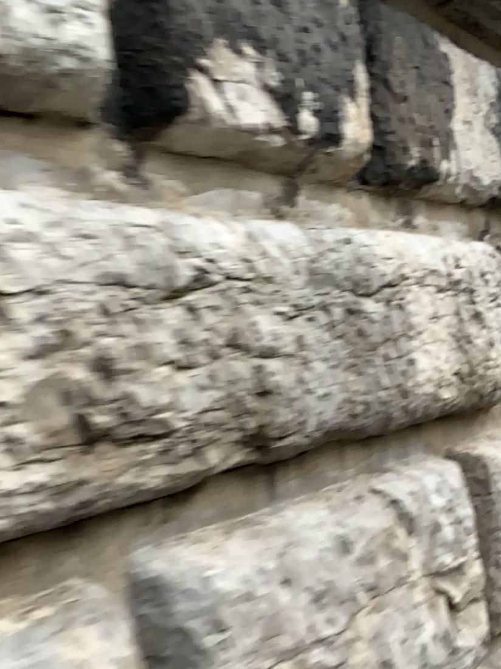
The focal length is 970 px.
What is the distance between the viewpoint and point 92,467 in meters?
1.00

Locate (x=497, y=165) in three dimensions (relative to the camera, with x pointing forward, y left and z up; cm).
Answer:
(215, -55, 37)

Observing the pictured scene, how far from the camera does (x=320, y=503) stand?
4.61 ft

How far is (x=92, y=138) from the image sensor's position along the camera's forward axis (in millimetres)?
1166

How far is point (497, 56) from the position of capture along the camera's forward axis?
2.29 meters

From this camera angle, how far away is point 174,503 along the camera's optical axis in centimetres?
124

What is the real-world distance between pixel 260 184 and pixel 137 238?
43cm

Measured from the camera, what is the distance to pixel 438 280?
1750 mm

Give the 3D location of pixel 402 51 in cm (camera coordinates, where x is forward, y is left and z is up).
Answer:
(181, -28, 52)

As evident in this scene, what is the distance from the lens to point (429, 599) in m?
1.57

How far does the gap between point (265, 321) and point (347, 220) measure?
1.44ft

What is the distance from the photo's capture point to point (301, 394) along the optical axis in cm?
133

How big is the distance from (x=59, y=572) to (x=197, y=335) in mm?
309

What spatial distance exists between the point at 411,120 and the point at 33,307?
1.07 metres

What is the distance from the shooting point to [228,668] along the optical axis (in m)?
1.12

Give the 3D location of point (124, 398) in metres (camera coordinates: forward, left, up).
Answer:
(1.04, 0.13, -0.07)
